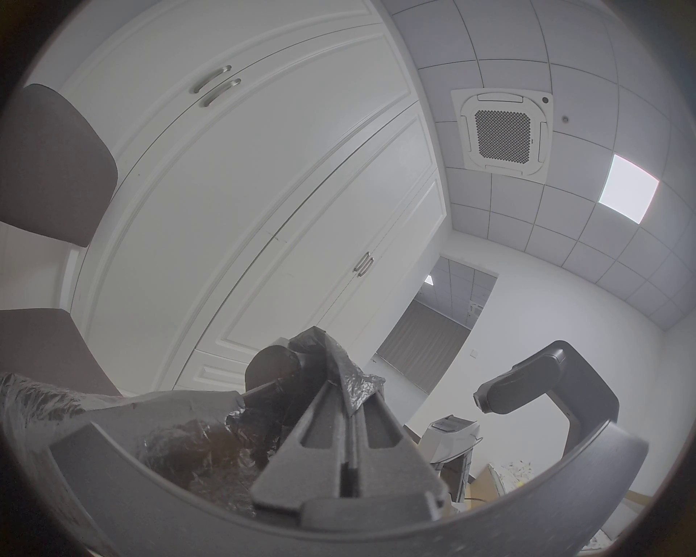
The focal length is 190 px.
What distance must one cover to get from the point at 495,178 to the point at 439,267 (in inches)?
103.65

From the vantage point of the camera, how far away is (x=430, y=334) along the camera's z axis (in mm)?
5639

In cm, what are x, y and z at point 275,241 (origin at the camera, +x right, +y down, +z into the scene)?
(-21.6, -11.2, 53.6)

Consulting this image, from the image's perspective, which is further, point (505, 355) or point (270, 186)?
point (505, 355)

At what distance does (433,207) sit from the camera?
1.05 meters

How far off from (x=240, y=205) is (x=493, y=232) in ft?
9.81

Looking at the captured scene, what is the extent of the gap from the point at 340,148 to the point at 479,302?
4.77 metres

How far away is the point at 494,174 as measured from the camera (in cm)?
154.5

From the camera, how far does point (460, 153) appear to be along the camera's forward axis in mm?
1631

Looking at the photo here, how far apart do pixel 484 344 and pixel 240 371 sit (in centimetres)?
245.6

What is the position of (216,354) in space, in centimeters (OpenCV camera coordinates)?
(-44.2, 25.4, 53.3)

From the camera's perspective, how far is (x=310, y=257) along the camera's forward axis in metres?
0.64

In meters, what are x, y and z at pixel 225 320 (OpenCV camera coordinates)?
(-0.382, 0.129, 0.519)

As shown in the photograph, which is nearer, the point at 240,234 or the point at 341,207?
the point at 240,234

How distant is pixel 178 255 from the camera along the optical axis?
369 millimetres

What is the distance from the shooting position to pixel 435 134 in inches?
63.79

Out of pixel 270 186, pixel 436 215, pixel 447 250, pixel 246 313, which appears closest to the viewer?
pixel 270 186

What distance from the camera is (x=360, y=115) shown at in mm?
521

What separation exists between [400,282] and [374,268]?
287mm

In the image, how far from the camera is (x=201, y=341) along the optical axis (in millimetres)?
483

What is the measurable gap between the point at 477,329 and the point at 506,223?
4.663ft

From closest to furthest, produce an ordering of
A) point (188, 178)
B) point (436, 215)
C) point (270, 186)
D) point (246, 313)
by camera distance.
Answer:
point (188, 178) < point (270, 186) < point (246, 313) < point (436, 215)
